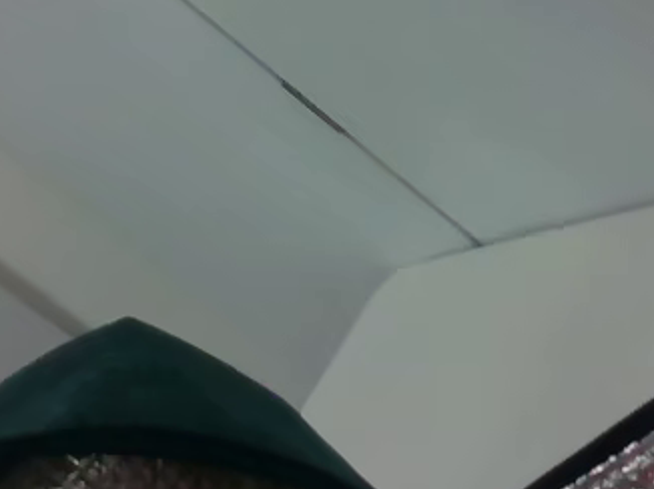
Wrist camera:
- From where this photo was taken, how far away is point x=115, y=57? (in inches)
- Maybe 28.5 in.
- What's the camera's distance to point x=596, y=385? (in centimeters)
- The camera is 52.4 cm from point x=596, y=385.
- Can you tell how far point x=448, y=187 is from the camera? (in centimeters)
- Approximately 66.0 cm.
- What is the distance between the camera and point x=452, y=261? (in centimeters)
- I'd say 71.0 cm.
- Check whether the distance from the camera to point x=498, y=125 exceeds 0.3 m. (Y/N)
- Y
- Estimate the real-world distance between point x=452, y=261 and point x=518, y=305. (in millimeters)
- Around 98 mm.
